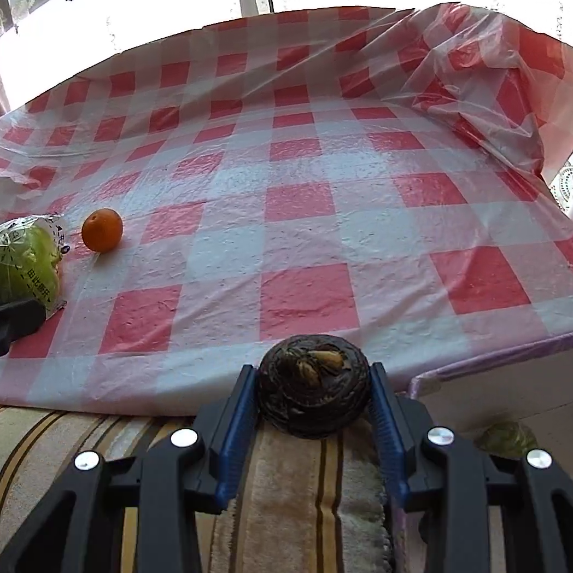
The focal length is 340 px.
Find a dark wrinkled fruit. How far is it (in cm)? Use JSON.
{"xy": [314, 379], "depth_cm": 10.4}
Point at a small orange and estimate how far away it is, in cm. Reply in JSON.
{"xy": [101, 228], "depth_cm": 24.4}
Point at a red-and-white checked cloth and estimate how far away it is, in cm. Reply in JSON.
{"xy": [332, 169], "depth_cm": 31.0}
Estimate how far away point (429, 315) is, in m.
0.185
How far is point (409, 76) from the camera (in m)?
0.415
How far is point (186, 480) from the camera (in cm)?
6.6
